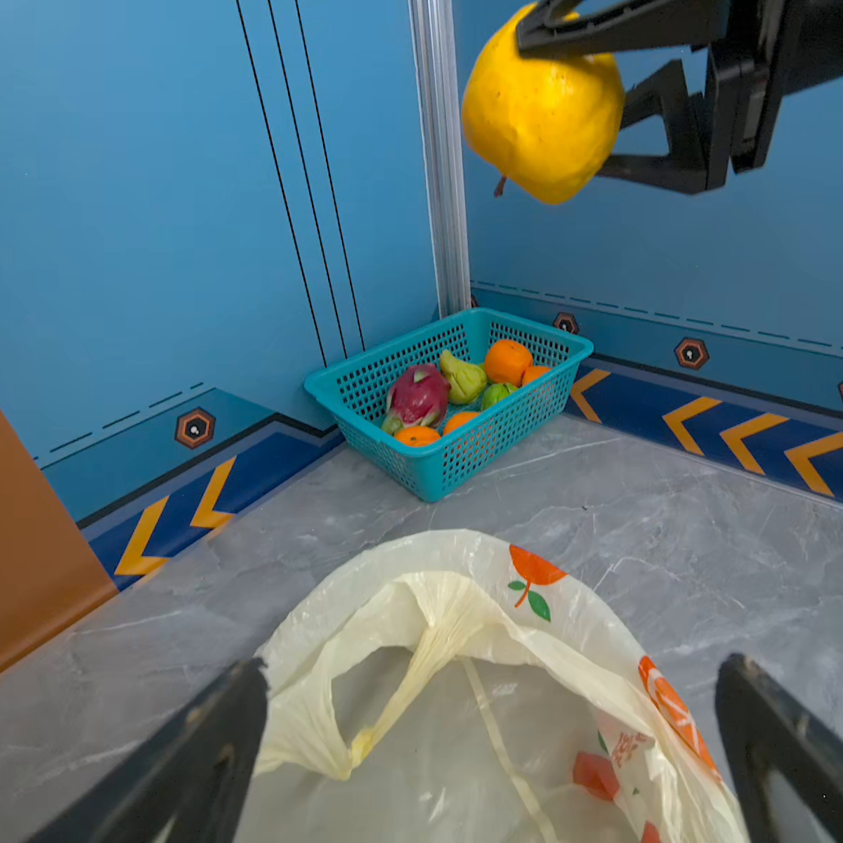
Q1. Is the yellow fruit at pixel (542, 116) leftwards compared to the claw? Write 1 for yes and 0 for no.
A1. 0

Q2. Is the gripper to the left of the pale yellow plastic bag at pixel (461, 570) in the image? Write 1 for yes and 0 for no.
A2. 0

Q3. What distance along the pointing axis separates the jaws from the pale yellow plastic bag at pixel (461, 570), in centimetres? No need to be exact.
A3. Around 17 centimeters.

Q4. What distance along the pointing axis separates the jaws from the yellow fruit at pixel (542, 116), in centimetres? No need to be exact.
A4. Around 18 centimeters.

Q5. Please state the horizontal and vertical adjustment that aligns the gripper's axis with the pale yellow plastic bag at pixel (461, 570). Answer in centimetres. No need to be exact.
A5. Left: 2 centimeters, down: 14 centimeters.

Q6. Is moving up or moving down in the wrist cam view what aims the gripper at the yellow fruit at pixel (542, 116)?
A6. Up.

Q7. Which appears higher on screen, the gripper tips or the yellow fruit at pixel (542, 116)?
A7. The yellow fruit at pixel (542, 116).

